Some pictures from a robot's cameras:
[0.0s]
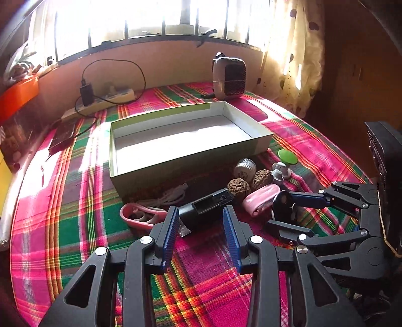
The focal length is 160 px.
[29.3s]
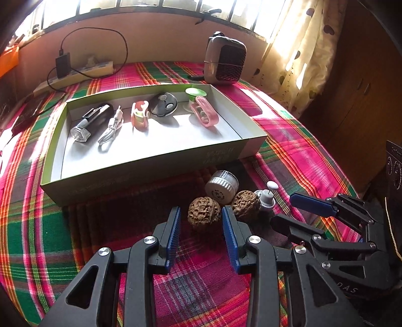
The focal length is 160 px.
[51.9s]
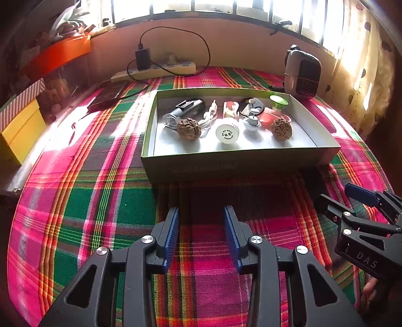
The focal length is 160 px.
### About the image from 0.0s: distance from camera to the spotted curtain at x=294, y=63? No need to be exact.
56cm

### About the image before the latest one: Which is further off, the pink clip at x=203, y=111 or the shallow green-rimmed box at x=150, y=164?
the pink clip

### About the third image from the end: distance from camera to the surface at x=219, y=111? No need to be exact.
33cm

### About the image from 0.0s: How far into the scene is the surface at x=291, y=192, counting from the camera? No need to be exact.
16cm

